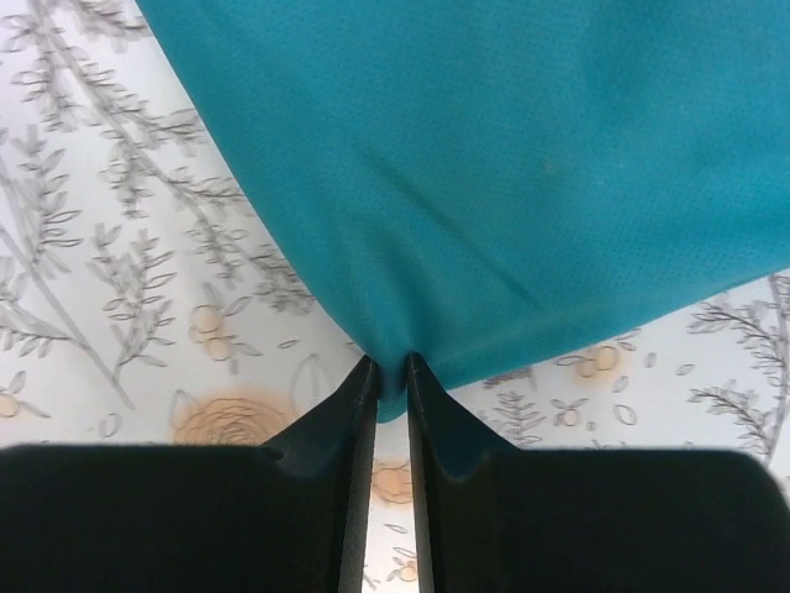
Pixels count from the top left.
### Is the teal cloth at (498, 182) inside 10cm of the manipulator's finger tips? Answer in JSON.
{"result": true}

